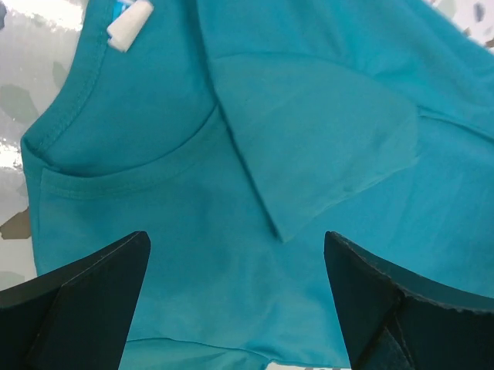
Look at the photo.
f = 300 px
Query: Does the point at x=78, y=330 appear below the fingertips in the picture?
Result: yes
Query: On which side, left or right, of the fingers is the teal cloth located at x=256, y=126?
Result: right
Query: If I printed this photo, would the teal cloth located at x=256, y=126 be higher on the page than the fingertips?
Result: yes
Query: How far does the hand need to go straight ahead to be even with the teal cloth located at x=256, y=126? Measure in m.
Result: 0.085
